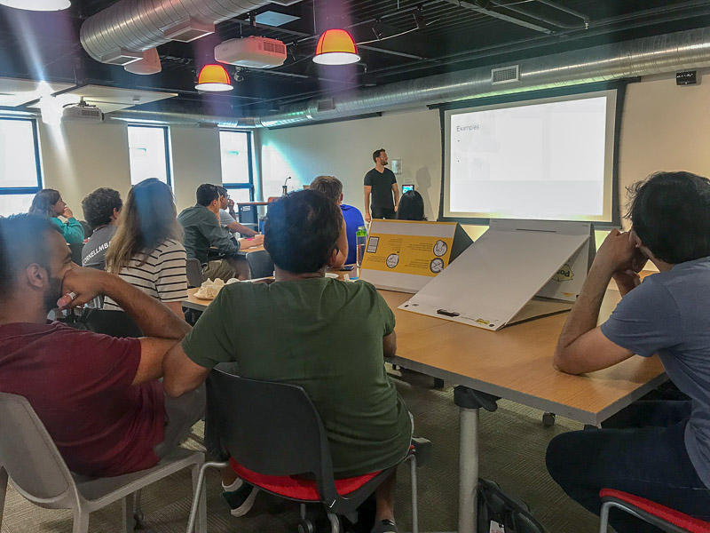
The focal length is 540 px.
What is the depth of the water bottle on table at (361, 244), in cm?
320.1
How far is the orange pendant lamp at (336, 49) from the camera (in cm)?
375.8
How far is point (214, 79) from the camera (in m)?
4.660
